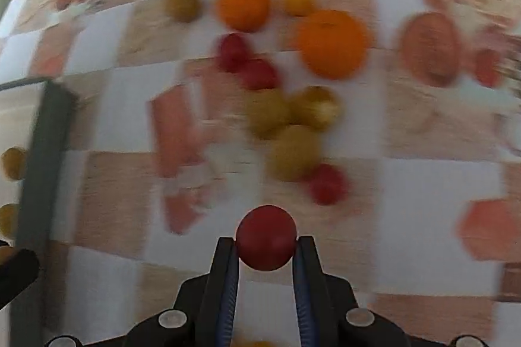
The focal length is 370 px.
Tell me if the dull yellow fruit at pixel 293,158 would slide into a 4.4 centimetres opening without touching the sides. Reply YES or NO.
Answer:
YES.
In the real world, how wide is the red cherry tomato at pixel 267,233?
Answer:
2.0 centimetres.
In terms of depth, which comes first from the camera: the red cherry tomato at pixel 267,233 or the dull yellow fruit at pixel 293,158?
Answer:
The red cherry tomato.
